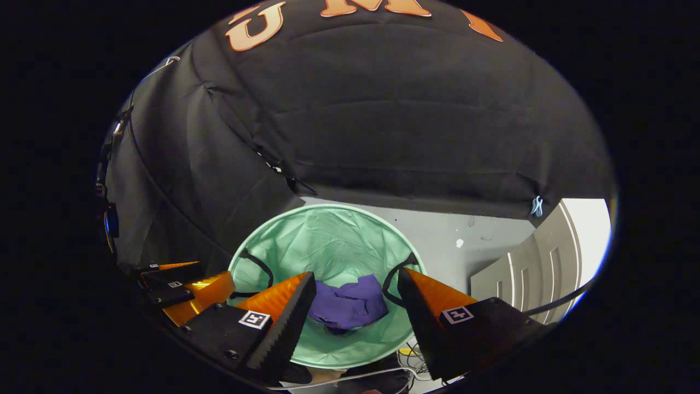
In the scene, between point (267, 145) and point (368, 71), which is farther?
point (267, 145)

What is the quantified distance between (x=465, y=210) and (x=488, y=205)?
198 millimetres

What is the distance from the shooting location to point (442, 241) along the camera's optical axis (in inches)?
42.17

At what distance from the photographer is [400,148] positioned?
2.643 feet

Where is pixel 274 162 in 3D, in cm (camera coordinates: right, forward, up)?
(-45.6, 95.1, 26.0)

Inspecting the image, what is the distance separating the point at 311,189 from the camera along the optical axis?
3.987 feet

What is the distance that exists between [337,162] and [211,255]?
2.822 feet

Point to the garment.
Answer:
(347,305)

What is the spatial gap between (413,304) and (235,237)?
865 mm

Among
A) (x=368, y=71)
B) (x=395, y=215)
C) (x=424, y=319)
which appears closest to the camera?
(x=424, y=319)

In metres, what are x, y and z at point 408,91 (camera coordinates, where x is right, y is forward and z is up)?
(0.216, 0.519, 0.475)

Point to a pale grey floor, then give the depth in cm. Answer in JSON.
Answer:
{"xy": [470, 230], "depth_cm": 104.4}

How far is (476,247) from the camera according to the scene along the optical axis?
37.29 inches

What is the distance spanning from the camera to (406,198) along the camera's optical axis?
47.23 inches

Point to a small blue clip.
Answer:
(536, 206)

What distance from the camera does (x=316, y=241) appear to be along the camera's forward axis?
1.526 ft

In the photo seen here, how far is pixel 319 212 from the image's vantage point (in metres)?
0.410

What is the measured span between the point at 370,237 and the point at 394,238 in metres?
0.074

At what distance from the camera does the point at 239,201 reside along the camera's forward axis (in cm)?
73.2

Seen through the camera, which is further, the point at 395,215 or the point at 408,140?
the point at 395,215
